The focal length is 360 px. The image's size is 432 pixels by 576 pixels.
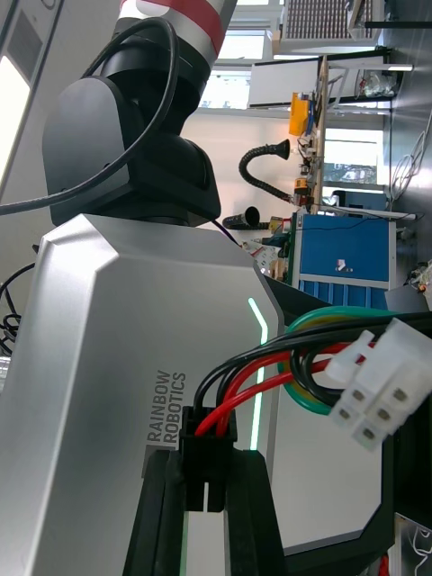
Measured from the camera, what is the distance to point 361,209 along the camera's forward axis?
262.1 cm

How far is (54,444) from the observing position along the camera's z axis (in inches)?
6.92

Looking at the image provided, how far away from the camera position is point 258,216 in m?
2.850

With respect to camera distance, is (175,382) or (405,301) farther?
(405,301)

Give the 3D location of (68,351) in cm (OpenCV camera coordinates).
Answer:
(-7.8, 3.4, 19.2)

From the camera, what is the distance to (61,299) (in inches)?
8.25

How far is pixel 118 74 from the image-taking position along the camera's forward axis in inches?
11.33

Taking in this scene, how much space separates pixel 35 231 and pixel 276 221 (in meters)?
1.899

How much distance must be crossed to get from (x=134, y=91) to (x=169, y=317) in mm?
208

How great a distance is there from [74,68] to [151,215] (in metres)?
3.391

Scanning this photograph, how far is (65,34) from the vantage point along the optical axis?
2895mm

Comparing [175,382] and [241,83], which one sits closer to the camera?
[175,382]

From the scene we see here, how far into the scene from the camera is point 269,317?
22.7cm

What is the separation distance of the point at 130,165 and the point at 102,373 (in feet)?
0.491

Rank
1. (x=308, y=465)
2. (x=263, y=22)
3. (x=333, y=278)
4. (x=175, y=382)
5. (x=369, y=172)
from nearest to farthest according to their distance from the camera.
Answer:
(x=175, y=382) → (x=308, y=465) → (x=333, y=278) → (x=369, y=172) → (x=263, y=22)

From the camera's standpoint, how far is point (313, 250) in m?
2.557

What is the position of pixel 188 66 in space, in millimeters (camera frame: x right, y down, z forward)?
(-19, -190, 299)
